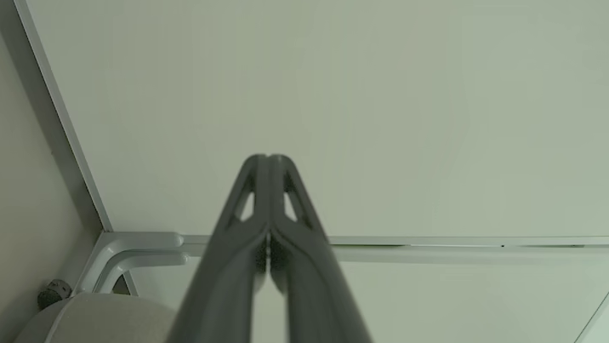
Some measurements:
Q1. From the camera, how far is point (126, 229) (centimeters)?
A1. 90.1

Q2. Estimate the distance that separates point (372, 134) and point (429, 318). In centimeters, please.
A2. 57.5

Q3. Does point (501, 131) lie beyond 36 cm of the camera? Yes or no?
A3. Yes.

